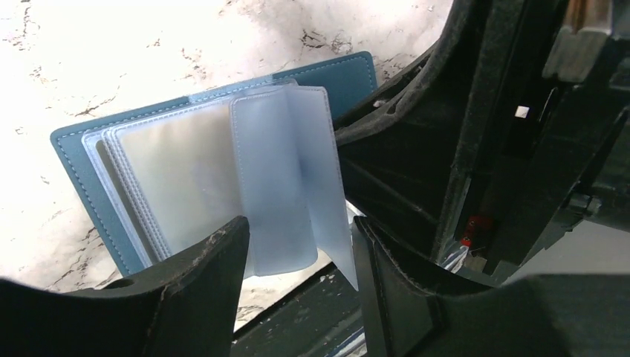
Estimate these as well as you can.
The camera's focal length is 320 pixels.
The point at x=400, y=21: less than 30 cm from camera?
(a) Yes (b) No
a
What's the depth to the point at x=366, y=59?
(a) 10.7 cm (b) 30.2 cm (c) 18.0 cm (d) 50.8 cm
c
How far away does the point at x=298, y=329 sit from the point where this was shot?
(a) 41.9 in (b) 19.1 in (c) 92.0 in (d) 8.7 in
d
